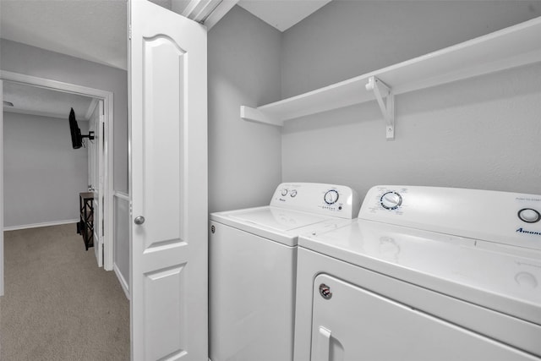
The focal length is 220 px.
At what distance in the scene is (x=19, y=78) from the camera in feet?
6.57

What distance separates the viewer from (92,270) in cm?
277

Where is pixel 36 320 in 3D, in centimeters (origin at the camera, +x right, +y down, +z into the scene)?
(-197, 118, 184)

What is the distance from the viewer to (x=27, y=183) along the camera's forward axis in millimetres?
4762

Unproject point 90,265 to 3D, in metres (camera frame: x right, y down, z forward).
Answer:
(-2.41, 1.13, 2.91)

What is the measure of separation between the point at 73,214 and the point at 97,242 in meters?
3.42

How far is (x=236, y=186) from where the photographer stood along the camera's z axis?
158 cm

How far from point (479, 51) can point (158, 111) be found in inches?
56.8

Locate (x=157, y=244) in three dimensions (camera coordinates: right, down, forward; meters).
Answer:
(-0.60, 0.34, 1.15)

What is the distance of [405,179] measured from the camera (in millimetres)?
1220

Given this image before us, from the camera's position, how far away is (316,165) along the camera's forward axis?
5.36 feet

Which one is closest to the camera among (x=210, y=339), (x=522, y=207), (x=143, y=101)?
(x=522, y=207)

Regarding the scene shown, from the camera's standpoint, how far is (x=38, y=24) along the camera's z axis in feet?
5.77

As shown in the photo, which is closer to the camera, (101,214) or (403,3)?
(403,3)

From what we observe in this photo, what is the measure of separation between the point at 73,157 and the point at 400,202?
693cm

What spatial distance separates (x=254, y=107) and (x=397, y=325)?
1521 millimetres

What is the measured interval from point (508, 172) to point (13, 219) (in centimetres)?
747

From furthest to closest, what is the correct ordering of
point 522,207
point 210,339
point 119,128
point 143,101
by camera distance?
point 119,128
point 210,339
point 143,101
point 522,207

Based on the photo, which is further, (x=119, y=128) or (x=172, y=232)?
(x=119, y=128)

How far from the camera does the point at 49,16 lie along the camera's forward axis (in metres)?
1.65

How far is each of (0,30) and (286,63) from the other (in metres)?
2.43

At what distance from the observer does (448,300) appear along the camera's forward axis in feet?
1.72
